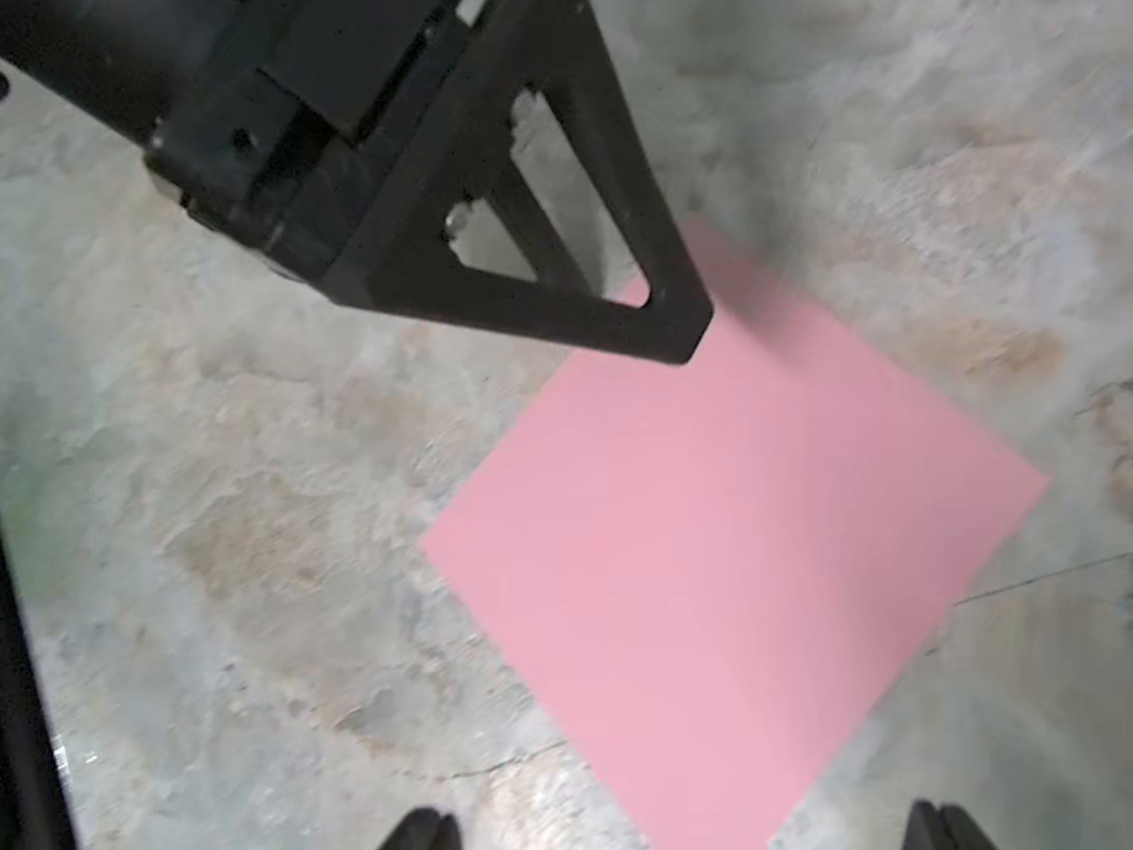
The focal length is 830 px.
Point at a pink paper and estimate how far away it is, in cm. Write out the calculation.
Position in the image: (725, 528)
Edge pixels: (565, 729), (867, 344)
Apparent size = sqrt((867 - 565)^2 + (729 - 344)^2) = 489 px
Actual size: about 11.8 cm
Distance from the camera = focal length * actual size / apparent size = 830 * 11.8 / 489 = 20.0 cm
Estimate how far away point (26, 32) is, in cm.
13.5
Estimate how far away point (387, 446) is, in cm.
25.6
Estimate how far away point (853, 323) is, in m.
0.215
